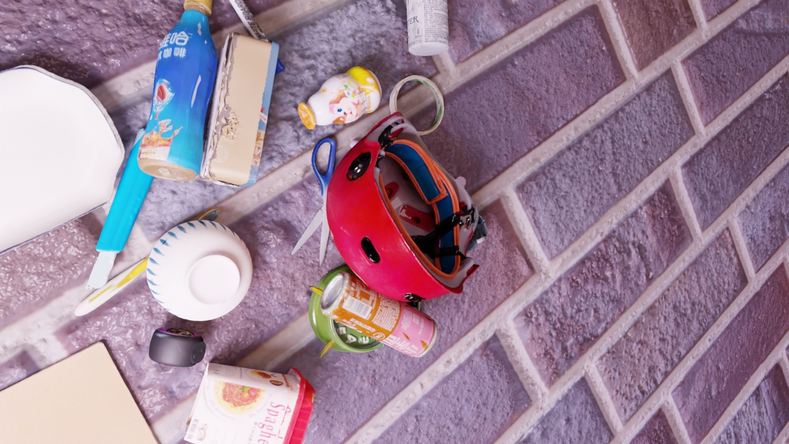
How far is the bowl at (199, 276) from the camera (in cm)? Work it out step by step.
Endpoints: (145, 270), (252, 270)
Real span ≈ 12.1 cm
Span in the image = 252 - 145 = 107 px
Focal length ≈ 570 px
Distance = focal length × real span / span in the image = 570 × 12.1 / 107 = 64.5 cm
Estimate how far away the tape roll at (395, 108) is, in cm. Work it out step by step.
Endpoints: (395, 84), (442, 120)
Real span ≈ 8.5 cm
Span in the image = √((442 - 395)² + (120 - 84)²) = 59 px
Distance = focal length × real span / span in the image = 570 × 8.5 / 59 = 82.1 cm
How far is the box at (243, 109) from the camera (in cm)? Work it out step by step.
Endpoints: (252, 37), (226, 185)
Real span ≈ 17.5 cm
Span in the image = √((252 - 226)² + (185 - 37)²) = 150 px
Distance = focal length × real span / span in the image = 570 × 17.5 / 150 = 66.5 cm
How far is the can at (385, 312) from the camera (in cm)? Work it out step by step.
Endpoints: (324, 288), (433, 346)
Real span ≈ 15.2 cm
Span in the image = √((433 - 324)² + (346 - 288)²) = 123 px
Distance = focal length × real span / span in the image = 570 × 15.2 / 123 = 70.4 cm
